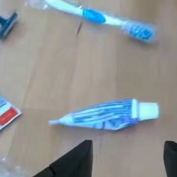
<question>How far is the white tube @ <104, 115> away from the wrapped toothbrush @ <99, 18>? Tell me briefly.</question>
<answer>approx 14.9 centimeters</answer>
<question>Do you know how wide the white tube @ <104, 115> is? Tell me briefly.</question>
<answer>2.4 centimeters, roughly.</answer>
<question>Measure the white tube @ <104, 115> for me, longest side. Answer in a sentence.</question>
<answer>That's around 9.2 centimeters.</answer>
